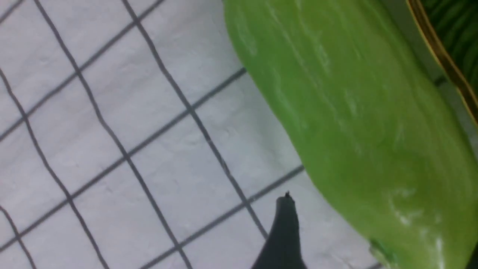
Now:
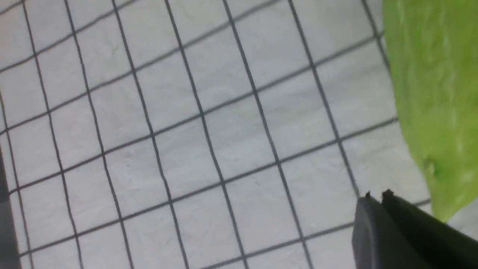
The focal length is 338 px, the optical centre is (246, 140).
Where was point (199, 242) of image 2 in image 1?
out of view
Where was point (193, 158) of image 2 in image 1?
[28, 176]
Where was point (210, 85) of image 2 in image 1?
[22, 77]
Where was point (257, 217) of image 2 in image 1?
[120, 232]
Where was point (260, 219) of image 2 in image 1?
[123, 234]
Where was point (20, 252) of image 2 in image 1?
out of view
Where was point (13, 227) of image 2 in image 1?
out of view
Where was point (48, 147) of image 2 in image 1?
out of view
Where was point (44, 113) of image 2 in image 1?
out of view
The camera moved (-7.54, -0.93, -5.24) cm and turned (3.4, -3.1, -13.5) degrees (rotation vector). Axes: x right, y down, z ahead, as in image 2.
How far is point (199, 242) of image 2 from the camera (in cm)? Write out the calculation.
Match in image 1: out of view, so can't triangulate
Depth ≈ 24.1 cm
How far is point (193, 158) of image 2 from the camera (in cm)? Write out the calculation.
Match in image 1: (28, 176)
Lens distortion: small
Corrected for the turn = (28, 176) rotated by (-3.4, 3.1, 13.5) degrees = (48, 146)
Shift in x = 48 − 193 = -145 px
Pixels from centre = 48 − 246 = -198 px
Depth = (focal length × move right − pixels from centre × move ahead) ÷ shift = (338 × (-7.54) − (-198) × (-5.24)) ÷ (-145) = (-2548.52 − 1037.52) ÷ (-145) = -3586.04 ÷ (-145) = 24.7 cm
